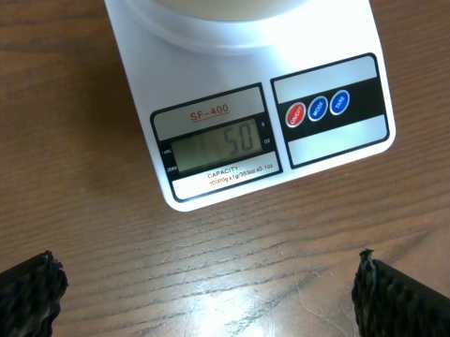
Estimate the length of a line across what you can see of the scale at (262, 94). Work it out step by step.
Physical span: about 14.8 cm
Edges: (137, 108), (379, 41)
Apparent span = sqrt((379 - 137)^2 + (108 - 41)^2) = 251 px
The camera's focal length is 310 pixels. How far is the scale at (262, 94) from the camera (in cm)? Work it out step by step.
Depth = focal length * physical span / apparent span = 310 * 14.8 / 251 = 18.3 cm
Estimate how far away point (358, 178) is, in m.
0.204
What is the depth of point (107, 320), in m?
0.190
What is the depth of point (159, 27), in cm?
16.3
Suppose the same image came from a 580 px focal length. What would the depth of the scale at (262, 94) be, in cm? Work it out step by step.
Depth = focal length * physical span / apparent span = 580 * 14.8 / 251 = 34.2 cm
